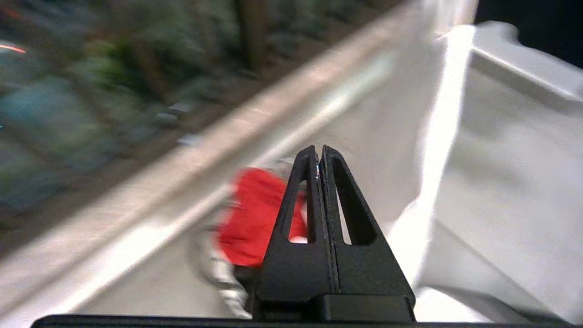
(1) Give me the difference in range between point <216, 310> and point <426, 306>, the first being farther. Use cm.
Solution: roughly 22.8 cm
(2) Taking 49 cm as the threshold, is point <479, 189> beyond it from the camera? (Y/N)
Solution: Y
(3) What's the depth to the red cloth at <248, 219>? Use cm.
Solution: roughly 58.4 cm
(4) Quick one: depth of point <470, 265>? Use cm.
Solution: roughly 87.9 cm
